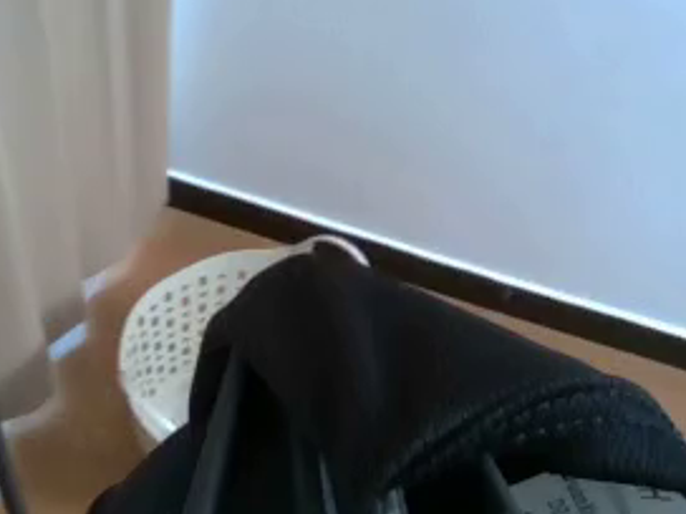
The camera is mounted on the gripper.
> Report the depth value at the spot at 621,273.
Depth: 1.66 metres.
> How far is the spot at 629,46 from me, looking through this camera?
Estimated at 1.36 metres.
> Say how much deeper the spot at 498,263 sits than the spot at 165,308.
Around 0.35 metres, I think.
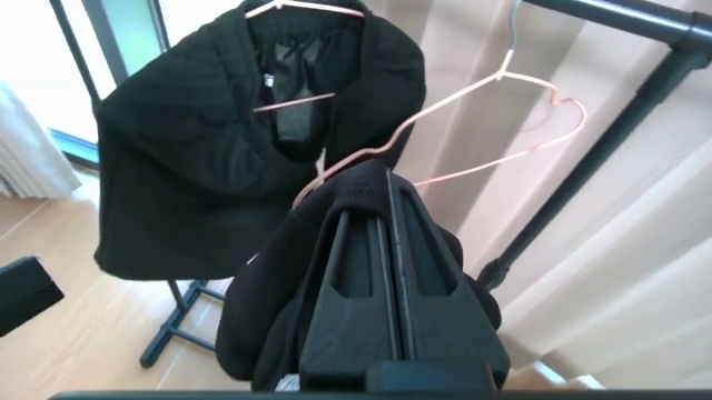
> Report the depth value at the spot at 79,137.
Depth: 1.59 metres.
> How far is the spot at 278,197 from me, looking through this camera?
Estimated at 0.53 metres.
